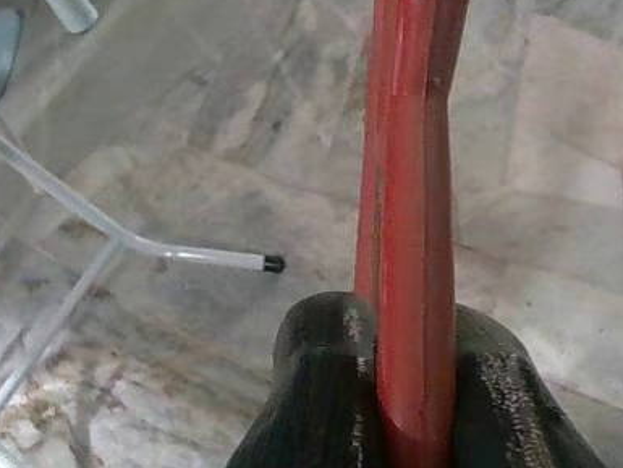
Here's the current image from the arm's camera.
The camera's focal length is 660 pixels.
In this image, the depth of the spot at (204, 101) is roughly 53.4 in.
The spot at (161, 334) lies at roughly 41.4 in from the camera.
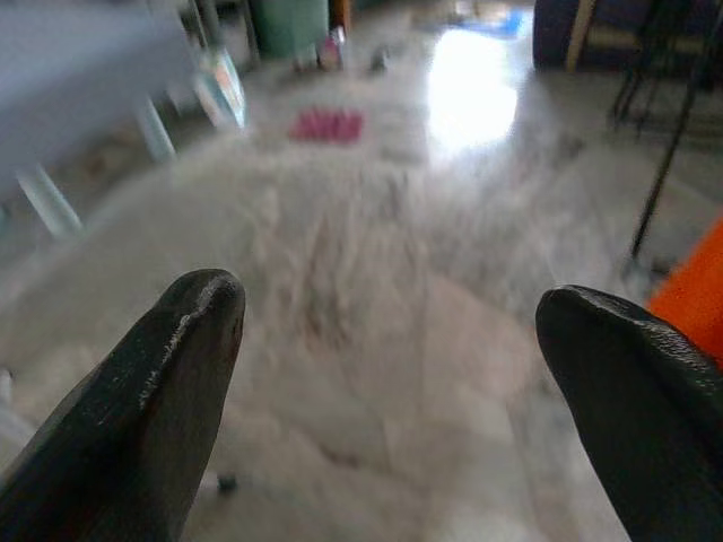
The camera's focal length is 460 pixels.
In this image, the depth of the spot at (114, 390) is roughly 2.4 in.
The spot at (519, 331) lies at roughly 40.6 in from the camera.
